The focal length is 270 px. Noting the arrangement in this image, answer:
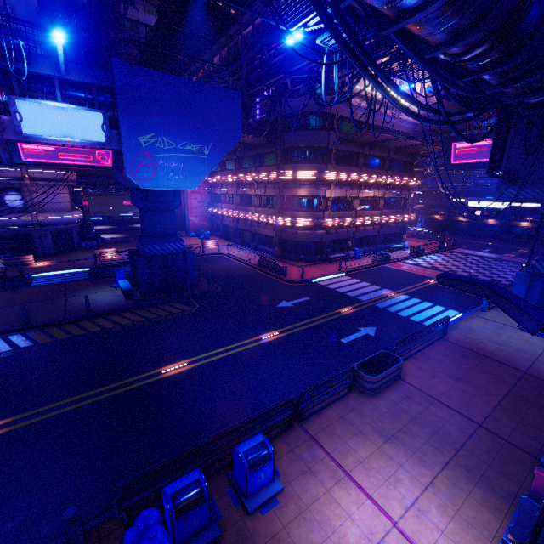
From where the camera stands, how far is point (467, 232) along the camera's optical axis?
5397cm

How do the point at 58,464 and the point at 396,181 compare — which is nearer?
the point at 58,464

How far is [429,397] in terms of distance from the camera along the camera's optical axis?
1030 cm

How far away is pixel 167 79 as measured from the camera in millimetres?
15070

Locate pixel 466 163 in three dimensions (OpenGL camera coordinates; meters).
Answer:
(25.59, 14.28, -35.84)

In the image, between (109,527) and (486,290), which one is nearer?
(486,290)

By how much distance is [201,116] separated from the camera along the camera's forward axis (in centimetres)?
1650

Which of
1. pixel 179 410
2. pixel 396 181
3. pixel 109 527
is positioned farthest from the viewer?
pixel 396 181

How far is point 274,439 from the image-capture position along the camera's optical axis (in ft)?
27.6

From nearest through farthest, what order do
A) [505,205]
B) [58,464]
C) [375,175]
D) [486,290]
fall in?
[486,290]
[58,464]
[505,205]
[375,175]

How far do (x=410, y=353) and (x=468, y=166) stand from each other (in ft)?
114

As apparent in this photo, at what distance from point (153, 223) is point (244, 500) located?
1747 cm

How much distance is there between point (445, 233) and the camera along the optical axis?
3844 cm

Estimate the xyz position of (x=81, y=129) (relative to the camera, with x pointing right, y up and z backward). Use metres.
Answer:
(-9.43, 7.03, -13.44)

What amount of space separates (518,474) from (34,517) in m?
12.5

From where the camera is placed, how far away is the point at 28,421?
29.9ft

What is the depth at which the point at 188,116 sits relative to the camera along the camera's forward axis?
16109 mm

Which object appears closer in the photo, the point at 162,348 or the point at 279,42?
the point at 162,348

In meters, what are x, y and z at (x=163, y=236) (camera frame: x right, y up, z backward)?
(-7.97, 2.60, -20.02)

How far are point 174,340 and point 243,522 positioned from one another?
931 centimetres

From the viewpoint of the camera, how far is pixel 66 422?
910cm

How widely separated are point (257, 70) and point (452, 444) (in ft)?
73.7

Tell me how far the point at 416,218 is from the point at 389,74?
200ft
